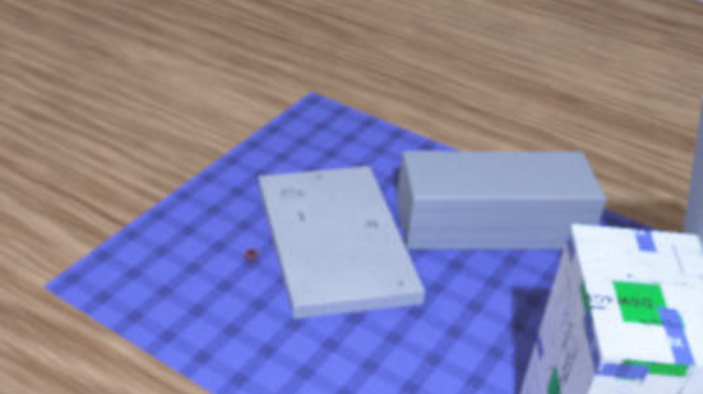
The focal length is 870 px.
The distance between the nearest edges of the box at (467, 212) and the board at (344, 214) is 5 millimetres.
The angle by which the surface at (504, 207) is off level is 89°.
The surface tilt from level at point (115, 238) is 2°.
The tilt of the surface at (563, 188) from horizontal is 1°.
